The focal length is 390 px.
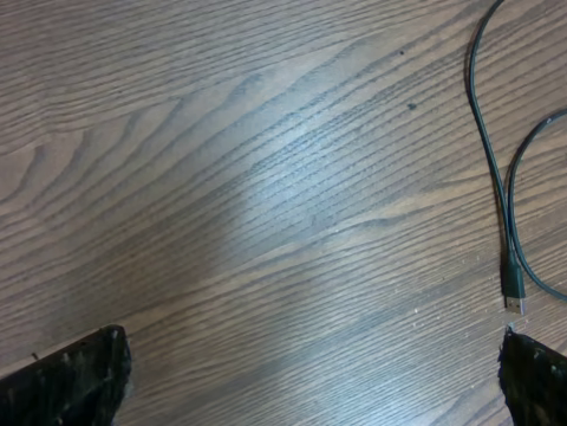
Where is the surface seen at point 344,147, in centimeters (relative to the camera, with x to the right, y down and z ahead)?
(4.5, -4.8, 27.6)

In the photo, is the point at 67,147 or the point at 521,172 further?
the point at 521,172

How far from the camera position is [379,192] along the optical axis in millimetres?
280

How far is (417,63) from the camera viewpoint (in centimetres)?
28.0

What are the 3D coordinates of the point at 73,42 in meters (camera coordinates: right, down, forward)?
(-0.134, -0.110, 0.259)

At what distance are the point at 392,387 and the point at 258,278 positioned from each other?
0.437 feet

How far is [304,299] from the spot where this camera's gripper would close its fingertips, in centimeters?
18.4

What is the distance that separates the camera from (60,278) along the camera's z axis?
262 mm

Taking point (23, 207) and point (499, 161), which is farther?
point (499, 161)

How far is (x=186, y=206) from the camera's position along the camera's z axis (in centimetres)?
26.8

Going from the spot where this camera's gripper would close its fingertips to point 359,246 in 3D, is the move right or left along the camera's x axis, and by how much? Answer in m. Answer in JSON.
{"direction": "right", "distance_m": 0.048}

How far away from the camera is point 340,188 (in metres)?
0.28

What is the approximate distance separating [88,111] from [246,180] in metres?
0.11

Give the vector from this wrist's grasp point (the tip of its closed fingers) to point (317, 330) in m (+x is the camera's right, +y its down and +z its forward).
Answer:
(0.016, 0.052, 0.183)

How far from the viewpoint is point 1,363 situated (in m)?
0.26

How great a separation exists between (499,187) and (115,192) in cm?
28.0

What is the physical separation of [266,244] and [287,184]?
45mm

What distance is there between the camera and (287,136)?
27.3 centimetres

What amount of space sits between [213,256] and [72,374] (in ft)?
0.63

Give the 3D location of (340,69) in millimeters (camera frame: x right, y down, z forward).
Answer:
(42, -104, 275)

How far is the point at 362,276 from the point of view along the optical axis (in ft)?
0.92

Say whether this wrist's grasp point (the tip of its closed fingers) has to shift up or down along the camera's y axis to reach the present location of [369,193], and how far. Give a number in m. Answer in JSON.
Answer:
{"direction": "up", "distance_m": 0.048}

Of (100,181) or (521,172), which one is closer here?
(100,181)

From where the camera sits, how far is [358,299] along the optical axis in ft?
0.92
